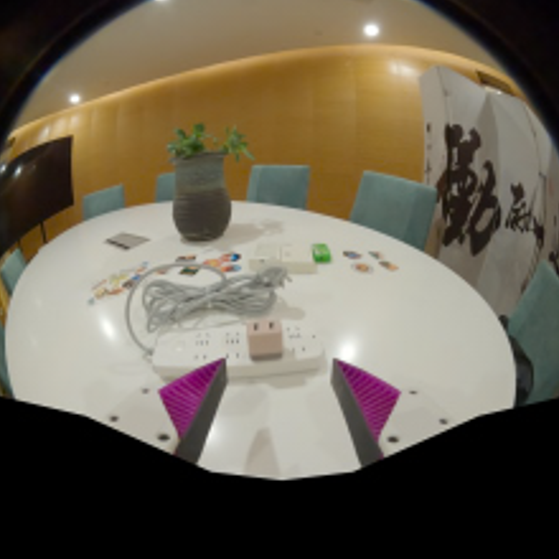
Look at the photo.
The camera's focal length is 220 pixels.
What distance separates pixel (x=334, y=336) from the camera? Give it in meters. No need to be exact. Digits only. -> 0.34
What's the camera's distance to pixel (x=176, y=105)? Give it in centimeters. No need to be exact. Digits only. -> 214
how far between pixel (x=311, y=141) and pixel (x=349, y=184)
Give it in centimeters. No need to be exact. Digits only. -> 69
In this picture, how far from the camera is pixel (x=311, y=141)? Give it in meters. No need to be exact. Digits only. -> 2.22
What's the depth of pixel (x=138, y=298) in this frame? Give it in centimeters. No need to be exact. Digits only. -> 41
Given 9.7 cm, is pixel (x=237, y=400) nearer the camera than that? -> Nope.
